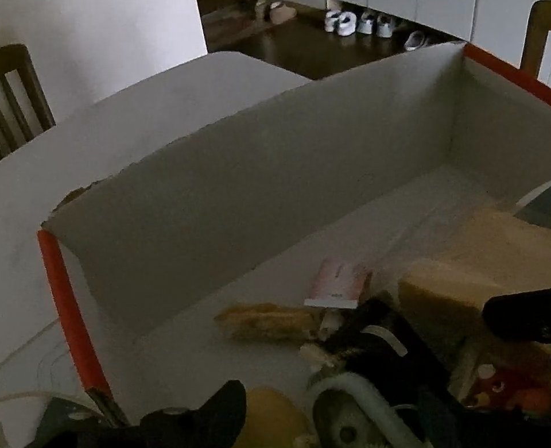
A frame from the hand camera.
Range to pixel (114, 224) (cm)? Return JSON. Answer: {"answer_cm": 19.9}
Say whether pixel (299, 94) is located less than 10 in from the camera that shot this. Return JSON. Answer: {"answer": true}
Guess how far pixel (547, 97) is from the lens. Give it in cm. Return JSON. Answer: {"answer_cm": 20.9}
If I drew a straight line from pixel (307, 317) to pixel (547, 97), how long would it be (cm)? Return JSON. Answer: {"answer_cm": 19.1}
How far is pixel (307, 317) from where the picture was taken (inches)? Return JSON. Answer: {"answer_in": 8.9}
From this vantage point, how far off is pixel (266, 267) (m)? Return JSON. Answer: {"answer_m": 0.273}
